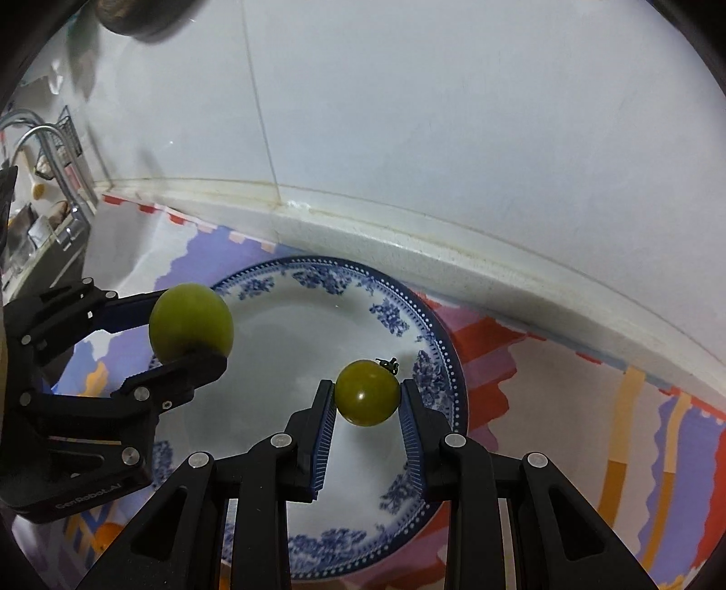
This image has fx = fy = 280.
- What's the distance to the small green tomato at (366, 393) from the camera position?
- 10.4 cm.
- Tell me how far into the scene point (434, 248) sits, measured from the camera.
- 17.6 cm.
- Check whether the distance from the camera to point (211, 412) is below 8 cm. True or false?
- False.
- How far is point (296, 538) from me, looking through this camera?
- 10.8 cm.
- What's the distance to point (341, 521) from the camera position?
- 11.5 cm.
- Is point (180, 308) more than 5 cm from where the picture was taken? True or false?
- True.
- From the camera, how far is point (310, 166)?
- 17.4 cm.
